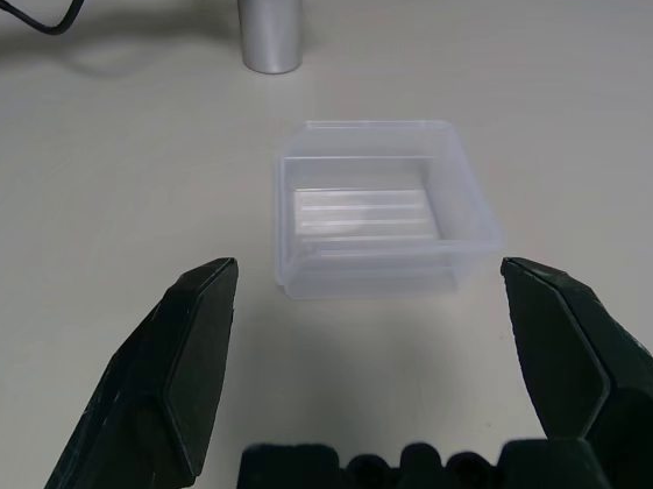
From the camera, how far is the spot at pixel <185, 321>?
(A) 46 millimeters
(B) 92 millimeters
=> B
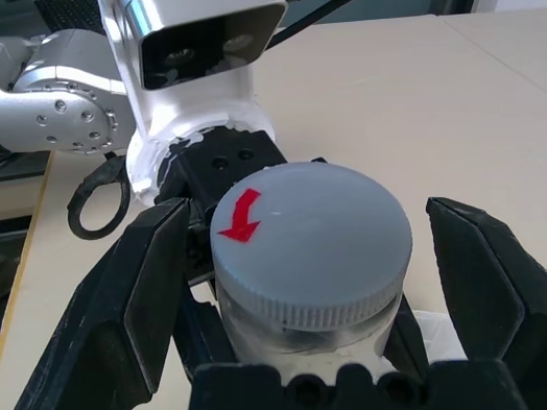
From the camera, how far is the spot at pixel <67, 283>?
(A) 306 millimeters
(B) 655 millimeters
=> A
